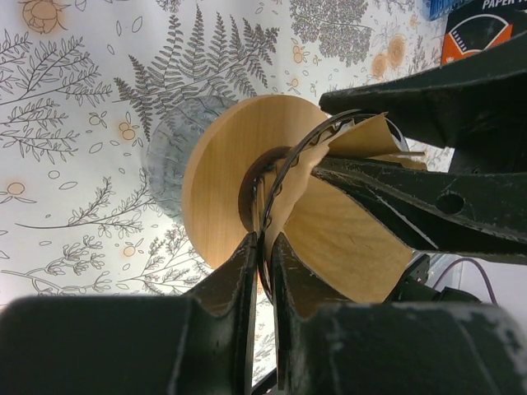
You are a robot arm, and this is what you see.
How far off is the brown paper coffee filter @ (x=342, y=244) from the hand's fingertips? No need to be exact. Tell me briefly.
It measures 7cm.

